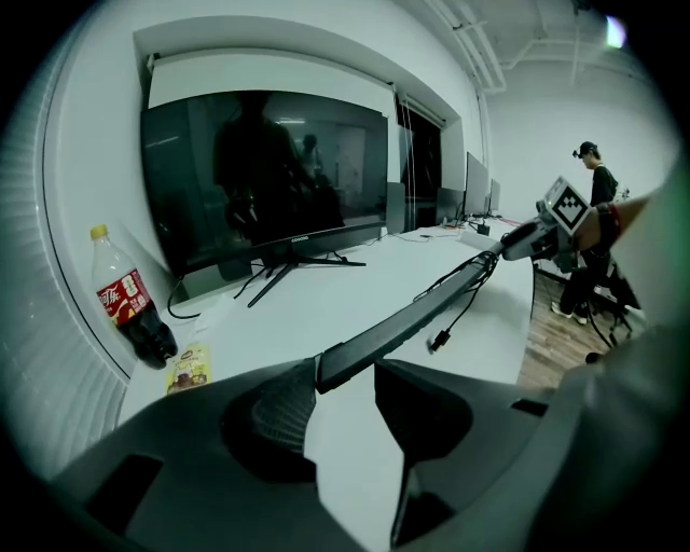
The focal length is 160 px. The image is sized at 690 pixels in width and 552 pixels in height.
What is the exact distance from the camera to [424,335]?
236 mm

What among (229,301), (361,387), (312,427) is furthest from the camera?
(229,301)

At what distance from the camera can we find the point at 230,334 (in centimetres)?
26.1

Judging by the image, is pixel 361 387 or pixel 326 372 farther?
pixel 361 387

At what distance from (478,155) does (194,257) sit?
9.062ft

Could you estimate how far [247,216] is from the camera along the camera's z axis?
317mm

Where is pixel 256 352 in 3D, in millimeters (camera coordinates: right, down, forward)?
(-140, 119, 228)

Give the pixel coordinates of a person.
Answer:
(603, 184)

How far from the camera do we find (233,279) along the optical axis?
0.444 m

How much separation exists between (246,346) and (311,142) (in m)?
0.448

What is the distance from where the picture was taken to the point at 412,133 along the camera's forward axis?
1.104 metres

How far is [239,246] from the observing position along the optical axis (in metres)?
0.335

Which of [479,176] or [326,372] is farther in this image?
[479,176]

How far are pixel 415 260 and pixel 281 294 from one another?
1.337ft

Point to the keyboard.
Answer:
[432,308]

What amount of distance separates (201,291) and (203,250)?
0.649 feet

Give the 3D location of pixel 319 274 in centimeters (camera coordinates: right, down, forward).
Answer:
(-7.0, -0.9, 46.0)

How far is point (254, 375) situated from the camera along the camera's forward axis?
0.062 metres

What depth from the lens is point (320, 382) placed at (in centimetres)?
9.2
